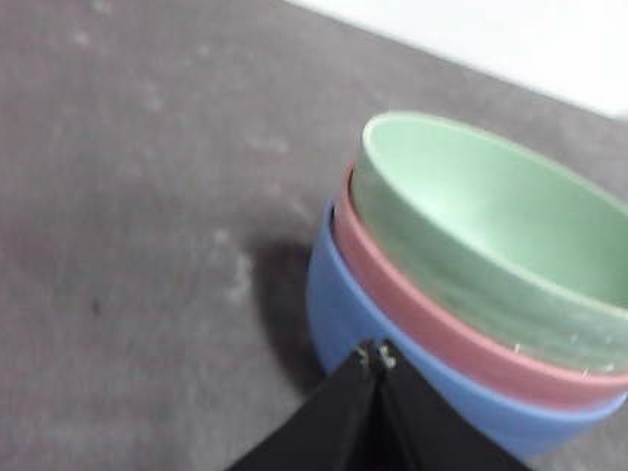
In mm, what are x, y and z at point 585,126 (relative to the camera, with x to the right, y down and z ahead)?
(389, -157, 944)

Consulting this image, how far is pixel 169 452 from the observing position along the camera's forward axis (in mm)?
253

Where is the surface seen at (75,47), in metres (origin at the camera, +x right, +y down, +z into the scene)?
(-0.161, -0.128, 0.478)

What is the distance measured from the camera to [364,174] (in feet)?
0.823

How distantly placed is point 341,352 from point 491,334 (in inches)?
2.83

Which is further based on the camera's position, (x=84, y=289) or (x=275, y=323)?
(x=275, y=323)

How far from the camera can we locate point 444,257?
8.60 inches

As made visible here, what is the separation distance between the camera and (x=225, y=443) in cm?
26.5

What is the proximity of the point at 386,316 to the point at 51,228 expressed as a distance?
16.9cm

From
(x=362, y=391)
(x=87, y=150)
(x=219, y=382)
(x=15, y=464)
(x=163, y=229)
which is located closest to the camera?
(x=362, y=391)

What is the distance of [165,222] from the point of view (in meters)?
0.361

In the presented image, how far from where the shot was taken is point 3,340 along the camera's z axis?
0.264m

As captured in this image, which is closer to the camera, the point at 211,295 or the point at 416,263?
the point at 416,263

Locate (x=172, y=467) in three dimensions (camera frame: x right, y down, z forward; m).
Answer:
(-0.050, 0.082, 0.249)

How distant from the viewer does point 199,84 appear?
514 mm

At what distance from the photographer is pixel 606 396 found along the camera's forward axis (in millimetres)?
237

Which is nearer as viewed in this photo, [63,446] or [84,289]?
[63,446]

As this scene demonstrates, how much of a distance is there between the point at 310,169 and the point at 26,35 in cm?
20.3

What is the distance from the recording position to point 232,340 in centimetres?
31.1

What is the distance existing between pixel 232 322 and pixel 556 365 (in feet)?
0.510

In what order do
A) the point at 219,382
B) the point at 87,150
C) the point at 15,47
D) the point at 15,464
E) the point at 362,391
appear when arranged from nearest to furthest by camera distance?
the point at 362,391 → the point at 15,464 → the point at 219,382 → the point at 87,150 → the point at 15,47

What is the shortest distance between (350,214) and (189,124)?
232 millimetres
